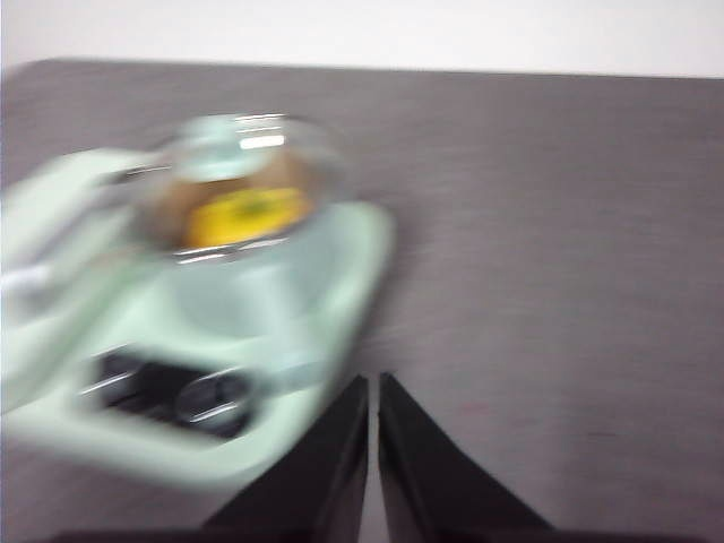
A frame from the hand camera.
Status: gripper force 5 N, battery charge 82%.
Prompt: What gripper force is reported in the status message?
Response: 5 N

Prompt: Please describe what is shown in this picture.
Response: The blurred picture shows a pale green object resembling a toy stove on a dark grey surface, with a rounded transparent or shiny item containing something yellow on top of it, and dark gripper parts at the bottom edge.

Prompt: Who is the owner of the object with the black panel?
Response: The owner cannot be determined from the photograph.

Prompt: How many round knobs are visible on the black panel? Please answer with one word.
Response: Two

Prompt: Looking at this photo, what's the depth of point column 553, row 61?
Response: 703 mm

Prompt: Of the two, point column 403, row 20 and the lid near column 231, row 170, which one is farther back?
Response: point column 403, row 20

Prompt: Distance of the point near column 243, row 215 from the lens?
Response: 397 mm

